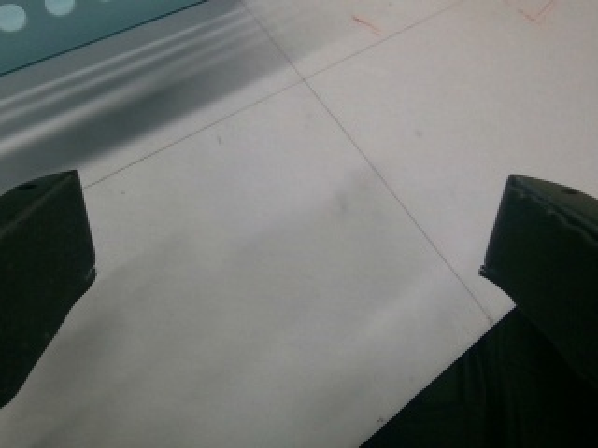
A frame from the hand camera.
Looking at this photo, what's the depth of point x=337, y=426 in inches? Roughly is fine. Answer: 5 in
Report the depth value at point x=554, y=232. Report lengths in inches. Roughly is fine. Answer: 3 in
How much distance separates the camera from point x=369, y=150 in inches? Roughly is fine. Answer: 6 in
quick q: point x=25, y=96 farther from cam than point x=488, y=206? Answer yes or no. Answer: No
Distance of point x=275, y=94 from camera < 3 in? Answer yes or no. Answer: No
